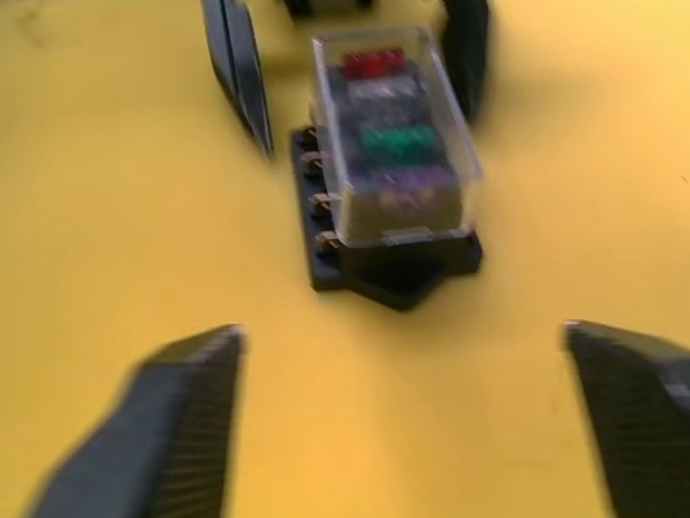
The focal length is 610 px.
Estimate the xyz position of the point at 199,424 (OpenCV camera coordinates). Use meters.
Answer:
(-0.018, 0.021, 0.075)

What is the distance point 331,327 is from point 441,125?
6.8 cm

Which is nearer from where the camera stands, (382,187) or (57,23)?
(382,187)

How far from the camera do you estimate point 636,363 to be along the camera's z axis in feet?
0.26

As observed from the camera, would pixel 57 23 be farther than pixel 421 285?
Yes

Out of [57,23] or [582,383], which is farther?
[57,23]

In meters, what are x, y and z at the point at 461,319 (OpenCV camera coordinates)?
(0.033, 0.018, 0.173)

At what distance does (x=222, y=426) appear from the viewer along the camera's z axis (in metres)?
0.09

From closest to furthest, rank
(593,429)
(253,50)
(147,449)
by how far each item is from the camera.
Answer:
(147,449) < (593,429) < (253,50)

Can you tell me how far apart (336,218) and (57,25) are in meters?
0.17

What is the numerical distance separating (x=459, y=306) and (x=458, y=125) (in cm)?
5.2

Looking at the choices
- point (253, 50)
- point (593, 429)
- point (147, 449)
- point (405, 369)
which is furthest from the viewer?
point (253, 50)

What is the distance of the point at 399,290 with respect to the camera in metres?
0.17

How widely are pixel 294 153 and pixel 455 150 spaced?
0.197 ft

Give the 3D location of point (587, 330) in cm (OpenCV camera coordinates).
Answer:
(4.0, 1.2, 9.9)

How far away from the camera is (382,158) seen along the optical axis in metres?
0.17

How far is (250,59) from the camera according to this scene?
220 mm

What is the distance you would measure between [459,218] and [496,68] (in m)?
0.09

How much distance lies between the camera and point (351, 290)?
0.595 feet

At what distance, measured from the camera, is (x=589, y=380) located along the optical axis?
9.6 centimetres

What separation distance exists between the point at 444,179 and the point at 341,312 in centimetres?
4.8

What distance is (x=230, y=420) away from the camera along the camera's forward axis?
0.09m

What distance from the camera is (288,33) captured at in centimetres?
25.4
